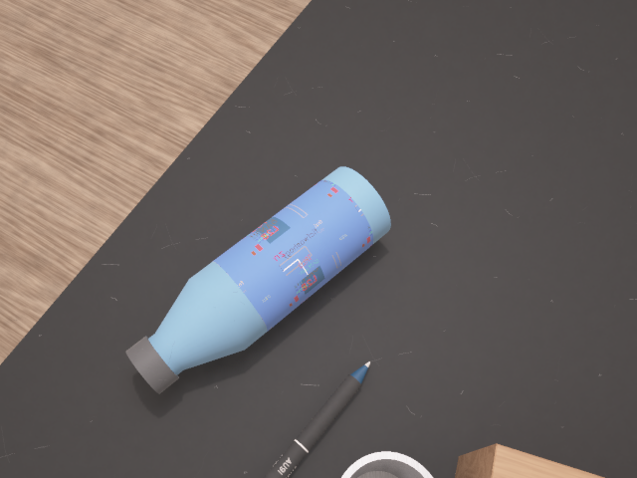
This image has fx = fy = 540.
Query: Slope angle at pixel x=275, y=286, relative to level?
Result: 38°
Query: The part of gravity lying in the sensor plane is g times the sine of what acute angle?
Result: 26°
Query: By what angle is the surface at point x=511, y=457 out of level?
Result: 0°
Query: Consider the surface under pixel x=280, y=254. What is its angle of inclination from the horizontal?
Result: 10°
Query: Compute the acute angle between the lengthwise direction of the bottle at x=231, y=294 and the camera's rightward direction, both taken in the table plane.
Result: 41°
